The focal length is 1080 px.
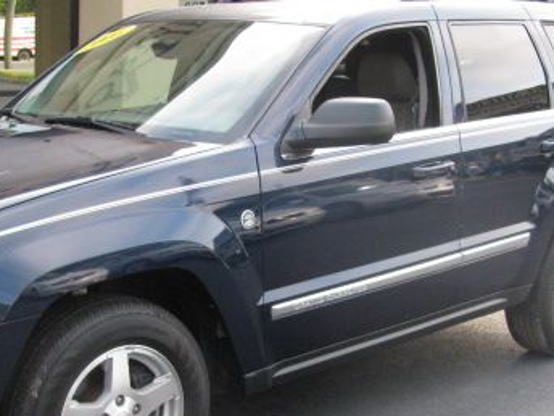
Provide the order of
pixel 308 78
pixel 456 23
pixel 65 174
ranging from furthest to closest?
pixel 456 23, pixel 308 78, pixel 65 174

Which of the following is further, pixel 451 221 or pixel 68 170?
pixel 451 221

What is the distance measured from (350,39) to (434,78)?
58 centimetres

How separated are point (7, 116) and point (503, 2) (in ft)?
8.19

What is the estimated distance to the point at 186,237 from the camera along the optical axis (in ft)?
11.9

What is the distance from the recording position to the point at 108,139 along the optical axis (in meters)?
4.08

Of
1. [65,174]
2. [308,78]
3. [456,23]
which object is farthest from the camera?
[456,23]

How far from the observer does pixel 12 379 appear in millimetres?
3292

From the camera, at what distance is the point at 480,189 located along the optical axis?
16.0ft

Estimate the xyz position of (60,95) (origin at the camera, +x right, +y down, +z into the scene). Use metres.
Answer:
(-0.98, -0.51, 4.85)

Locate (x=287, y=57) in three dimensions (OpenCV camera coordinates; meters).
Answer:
(0.04, -0.59, 4.30)

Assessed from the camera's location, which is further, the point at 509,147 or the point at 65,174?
the point at 509,147

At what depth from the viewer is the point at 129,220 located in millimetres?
3516

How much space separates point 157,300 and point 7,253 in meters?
0.78

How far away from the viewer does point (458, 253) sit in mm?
4781

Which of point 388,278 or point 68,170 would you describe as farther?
point 388,278

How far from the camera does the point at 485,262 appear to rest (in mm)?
4947

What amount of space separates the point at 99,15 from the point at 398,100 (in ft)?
27.2

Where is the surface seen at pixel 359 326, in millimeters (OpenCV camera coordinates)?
(336, 480, 4380)

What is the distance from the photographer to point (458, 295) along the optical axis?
4863mm

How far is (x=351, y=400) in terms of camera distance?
16.4 feet

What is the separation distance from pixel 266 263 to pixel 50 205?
0.90 metres

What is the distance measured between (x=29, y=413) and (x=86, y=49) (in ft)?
7.86
